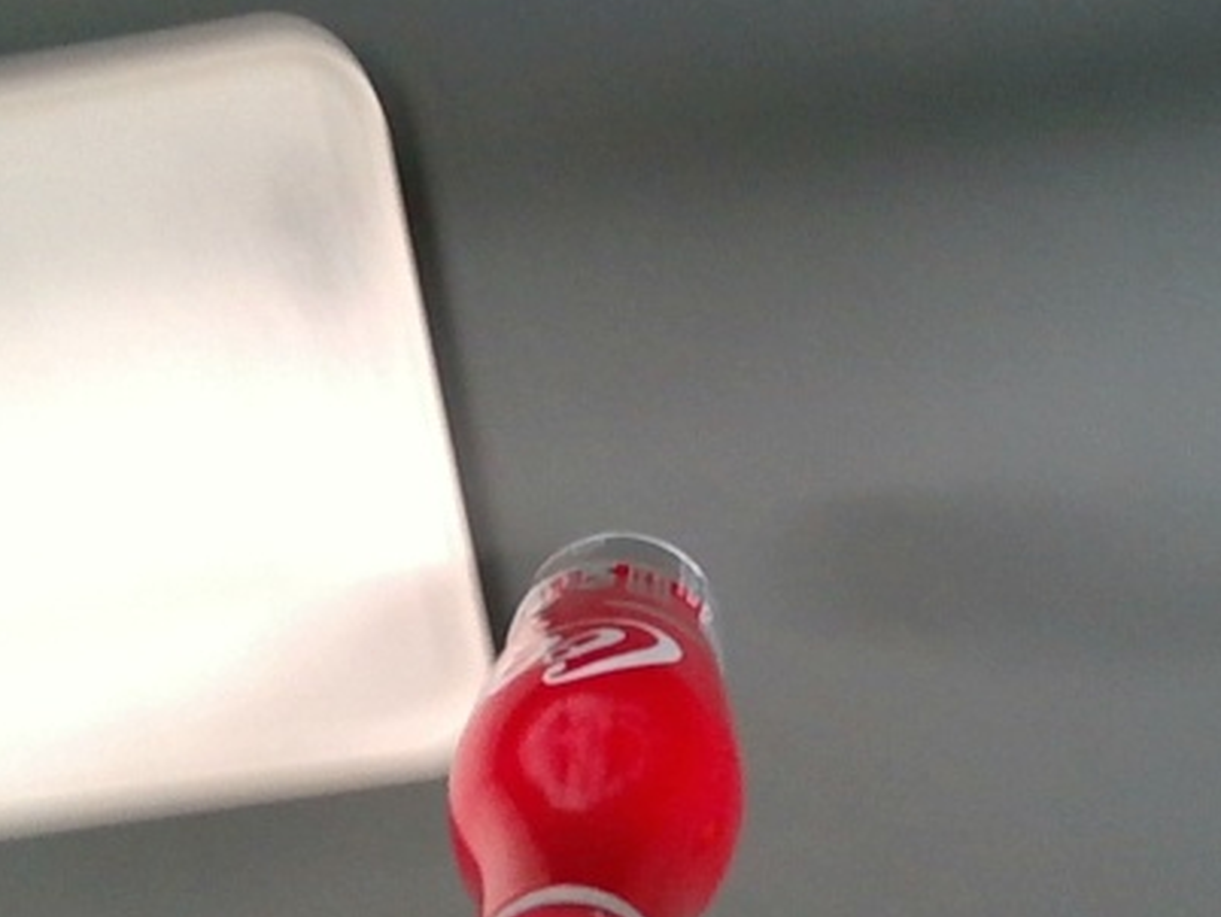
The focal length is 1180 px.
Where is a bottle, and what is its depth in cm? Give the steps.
Pixel: (596, 766)
Endpoints: (457, 857), (730, 857)
Apparent span = 730 - 457 = 273 px
Physical span ≈ 4.4 cm
Depth = focal length · physical span / apparent span = 1180 · 4.4 / 273 = 19.0 cm
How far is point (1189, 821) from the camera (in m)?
0.468
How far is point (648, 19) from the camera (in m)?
0.392
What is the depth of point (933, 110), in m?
0.399
